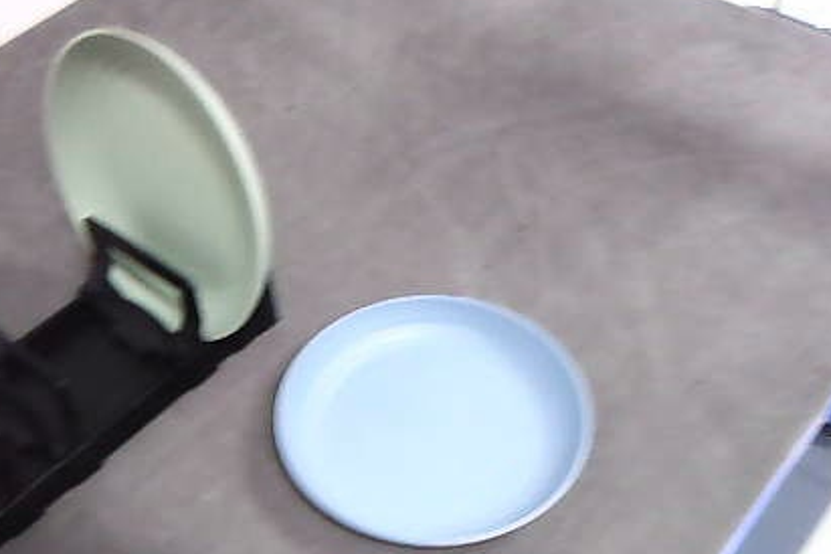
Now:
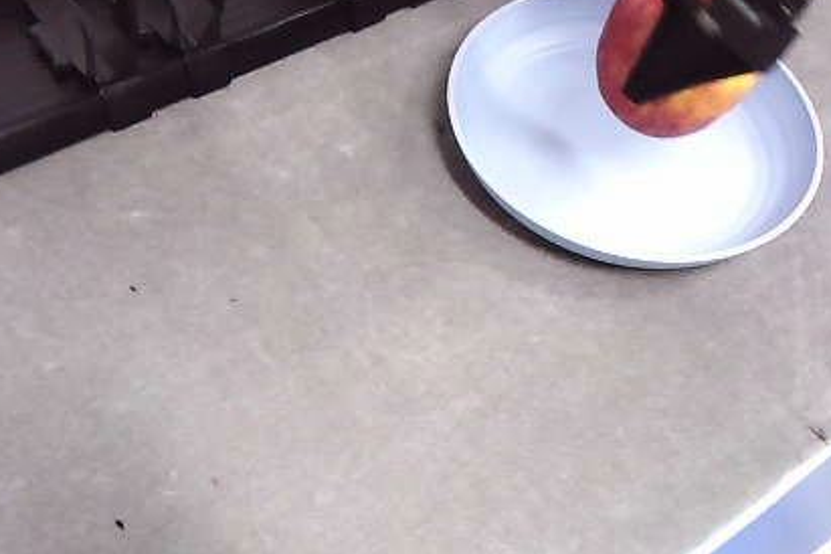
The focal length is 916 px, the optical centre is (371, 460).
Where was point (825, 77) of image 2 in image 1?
[586, 320]
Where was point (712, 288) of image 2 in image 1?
[532, 540]
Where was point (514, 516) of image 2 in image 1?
out of view
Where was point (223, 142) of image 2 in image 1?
[109, 519]
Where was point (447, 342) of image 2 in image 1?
out of view
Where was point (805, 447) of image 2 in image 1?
out of view
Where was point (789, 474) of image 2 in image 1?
out of view
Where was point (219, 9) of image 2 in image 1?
[81, 416]
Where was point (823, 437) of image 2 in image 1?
out of view
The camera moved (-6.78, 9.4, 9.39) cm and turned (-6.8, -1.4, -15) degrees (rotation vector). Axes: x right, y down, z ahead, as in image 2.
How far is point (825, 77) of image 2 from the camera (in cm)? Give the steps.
Match in image 1: (586, 320)
Lens distortion: small
Corrected for the turn = (586, 320) rotated by (6.8, 1.4, 15) degrees = (659, 272)
Disparity in y = 272 − 77 = 195 px
Pixels from centre = 272 − 460 = -188 px
Depth = (focal length × move down − pixels from centre × move ahead) ÷ disparity = (916 × 9.4 − (-188) × 9.39) ÷ 195 = (8610.4 − (-1765.32)) ÷ 195 = 10375.72 ÷ 195 = 53.2 cm
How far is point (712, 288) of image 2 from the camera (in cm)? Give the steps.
Match in image 1: (532, 540)
Lens distortion: small
Corrected for the turn = (532, 540) rotated by (6.8, 1.4, 15) degrees = (542, 474)
Disparity in y = 474 − 288 = 186 px
Pixels from centre = 474 − 460 = 14 px
Depth = (focal length × move down − pixels from centre × move ahead) ÷ disparity = (916 × 9.4 − 14 × 9.39) ÷ 186 = (8610.4 − 131.46) ÷ 186 = 8478.94 ÷ 186 = 45.6 cm
